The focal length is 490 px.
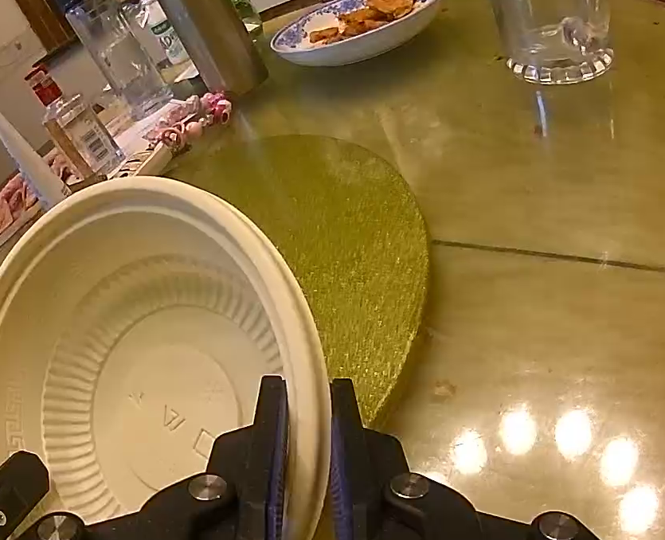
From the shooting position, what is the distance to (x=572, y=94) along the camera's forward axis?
31.2cm

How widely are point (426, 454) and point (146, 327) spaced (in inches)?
4.74

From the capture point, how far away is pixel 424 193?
0.963 ft

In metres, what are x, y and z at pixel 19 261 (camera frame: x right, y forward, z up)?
(-0.117, 0.157, 0.003)

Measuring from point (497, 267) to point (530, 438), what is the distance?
93mm

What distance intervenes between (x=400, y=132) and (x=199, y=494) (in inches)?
12.38

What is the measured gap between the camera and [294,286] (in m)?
0.120

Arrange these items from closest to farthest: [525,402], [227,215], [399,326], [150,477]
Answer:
1. [227,215]
2. [150,477]
3. [525,402]
4. [399,326]

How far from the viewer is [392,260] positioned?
0.240 meters

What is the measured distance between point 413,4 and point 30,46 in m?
1.503

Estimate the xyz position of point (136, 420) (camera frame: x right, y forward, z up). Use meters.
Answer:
(-0.073, 0.169, -0.057)

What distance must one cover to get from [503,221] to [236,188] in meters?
0.187

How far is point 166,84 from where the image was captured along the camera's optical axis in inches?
22.37

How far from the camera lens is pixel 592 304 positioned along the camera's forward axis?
20.0 centimetres

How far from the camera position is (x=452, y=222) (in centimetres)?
26.8

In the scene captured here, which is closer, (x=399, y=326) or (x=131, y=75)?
(x=399, y=326)

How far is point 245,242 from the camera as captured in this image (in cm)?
12.3

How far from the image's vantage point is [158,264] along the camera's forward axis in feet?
0.558

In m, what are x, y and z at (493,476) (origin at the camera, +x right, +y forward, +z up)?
(0.062, 0.167, -0.078)

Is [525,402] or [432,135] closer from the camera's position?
[525,402]

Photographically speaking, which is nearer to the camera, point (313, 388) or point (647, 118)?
point (313, 388)

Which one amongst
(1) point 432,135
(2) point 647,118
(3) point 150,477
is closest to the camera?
(3) point 150,477

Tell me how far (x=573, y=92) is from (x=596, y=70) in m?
0.047
